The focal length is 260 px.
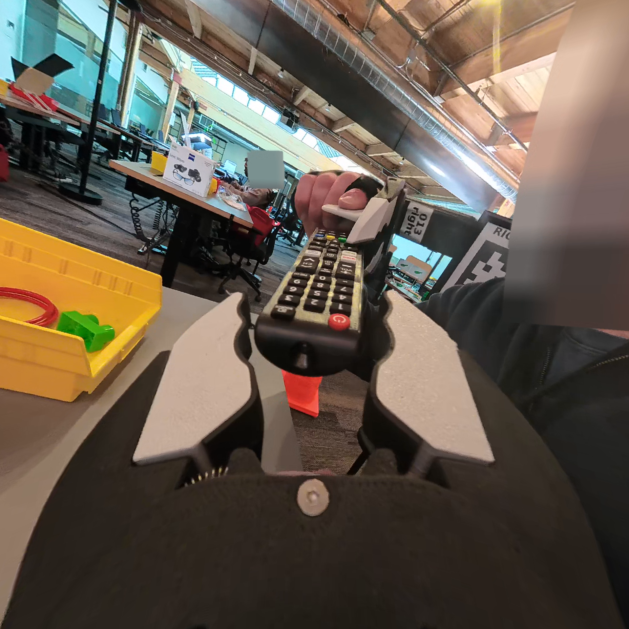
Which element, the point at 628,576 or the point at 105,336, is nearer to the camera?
the point at 628,576

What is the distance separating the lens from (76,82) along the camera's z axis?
175.27 inches

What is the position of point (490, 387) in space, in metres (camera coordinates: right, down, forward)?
(0.050, 0.021, 0.075)

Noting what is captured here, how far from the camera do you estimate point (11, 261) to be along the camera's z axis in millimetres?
404

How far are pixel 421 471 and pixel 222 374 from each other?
5.9 centimetres

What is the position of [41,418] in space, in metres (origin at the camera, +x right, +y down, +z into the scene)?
(-0.290, 0.110, 0.282)

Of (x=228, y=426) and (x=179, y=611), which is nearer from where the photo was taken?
(x=179, y=611)

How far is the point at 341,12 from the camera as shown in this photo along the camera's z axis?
312.7 cm

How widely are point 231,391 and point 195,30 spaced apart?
7.628m

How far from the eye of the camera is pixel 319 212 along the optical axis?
269 mm

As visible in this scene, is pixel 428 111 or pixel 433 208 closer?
pixel 433 208

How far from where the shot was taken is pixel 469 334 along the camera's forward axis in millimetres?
382

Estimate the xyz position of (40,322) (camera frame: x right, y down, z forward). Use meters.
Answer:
(-0.384, 0.011, 0.373)

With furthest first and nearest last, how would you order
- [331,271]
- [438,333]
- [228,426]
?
1. [331,271]
2. [438,333]
3. [228,426]

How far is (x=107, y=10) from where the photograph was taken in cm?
458.2

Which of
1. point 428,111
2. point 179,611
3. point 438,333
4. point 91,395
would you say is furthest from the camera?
point 428,111

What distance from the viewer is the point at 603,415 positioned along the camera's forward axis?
0.754 feet

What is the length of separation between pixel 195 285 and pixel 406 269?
2.537 meters

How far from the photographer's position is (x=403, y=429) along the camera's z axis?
0.212 ft

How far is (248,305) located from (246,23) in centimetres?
454.1

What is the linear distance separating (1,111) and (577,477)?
12.435 ft

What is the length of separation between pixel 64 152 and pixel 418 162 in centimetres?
532.5

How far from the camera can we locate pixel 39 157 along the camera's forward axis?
2.838 m
